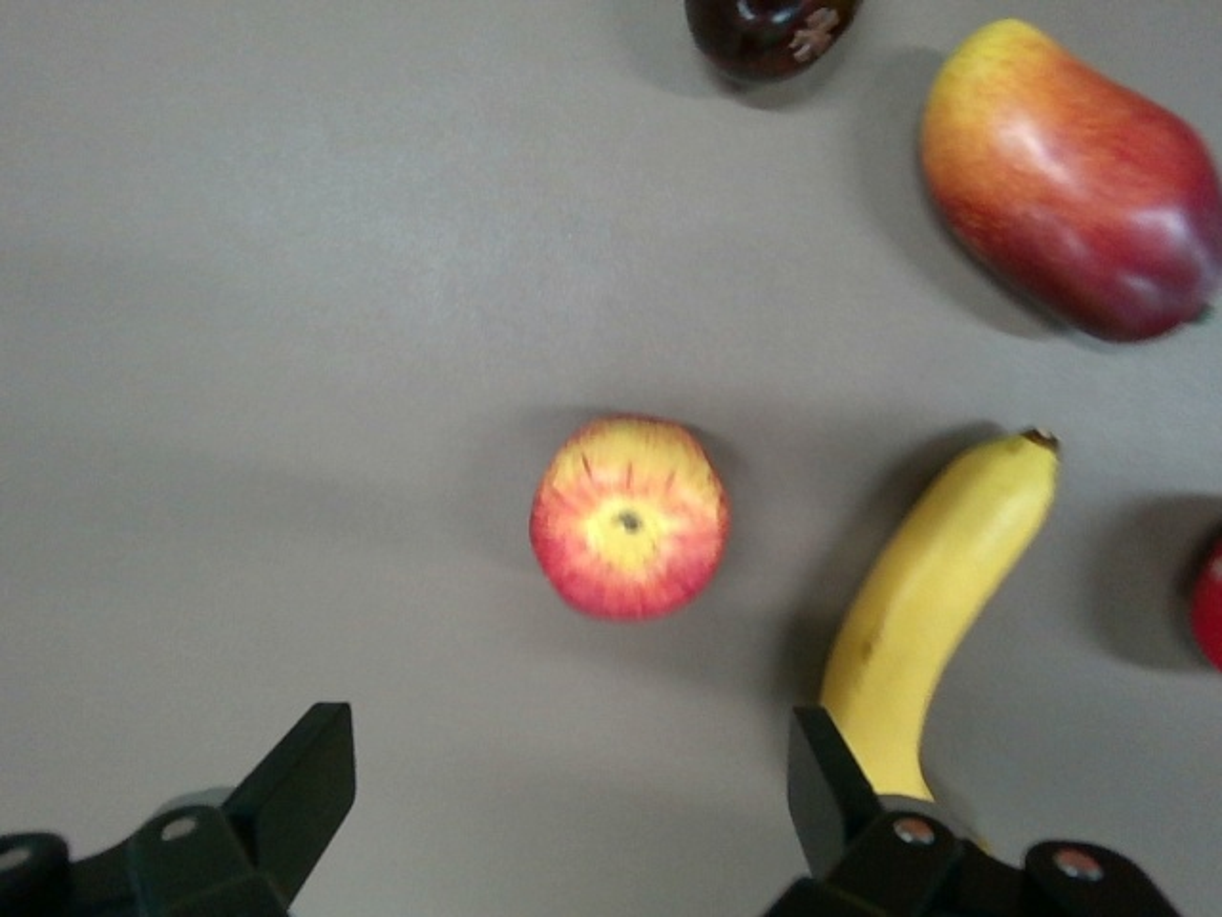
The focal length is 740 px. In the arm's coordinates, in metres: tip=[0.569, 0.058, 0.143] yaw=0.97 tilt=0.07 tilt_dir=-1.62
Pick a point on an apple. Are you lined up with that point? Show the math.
Apple: at (629, 518)
Where the gripper would land: (603, 609)
Error right in the image: about 0.010 m
Error up in the image: about 0.032 m
Image right, in the arm's axes = (cos(yaw), sin(yaw)) = (cos(0.97), sin(0.97)) = (0.565, 0.825)
Image up, in the arm's axes = (-sin(yaw), cos(yaw)) = (-0.825, 0.565)
Move = error right * image right + error up * image up = 0.010 * (0.565, 0.825) + 0.032 * (-0.825, 0.565) = (-0.021, 0.026) m
New position = tip + move = (0.569, 0.058) + (-0.021, 0.026) = (0.548, 0.084) m
Length of the move = sqrt((-0.021)^2 + 0.026^2) = 0.033 m
Lined up (within 0.02 m)? 0.033 >= 0.02, so no
